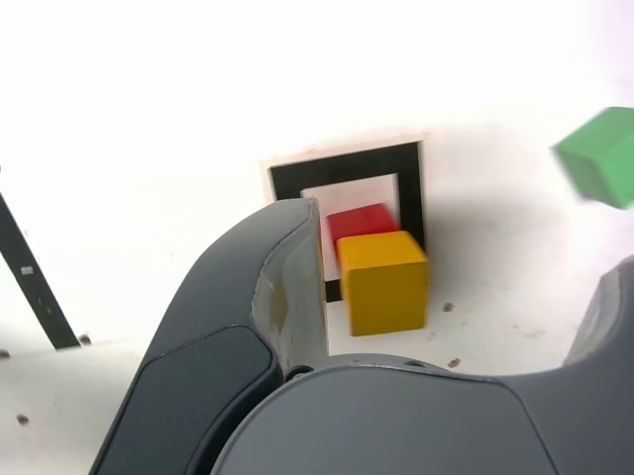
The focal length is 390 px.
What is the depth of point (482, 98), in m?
0.236
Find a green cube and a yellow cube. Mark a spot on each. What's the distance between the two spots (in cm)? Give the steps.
Green cube: at (600, 156), depth: about 21.4 cm
Yellow cube: at (383, 279), depth: about 19.7 cm
Difference in the image plane: about 14.2 cm
Depth difference = 21.4 - 19.7 = 1.7 cm
Total distance = sqrt(difference in the image plane^2 + depth difference^2) = sqrt(14.2^2 + 1.7^2) = 14.3 cm
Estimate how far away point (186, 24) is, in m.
0.213
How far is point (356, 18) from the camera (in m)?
0.216
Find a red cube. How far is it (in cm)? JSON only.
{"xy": [358, 221], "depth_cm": 24.4}
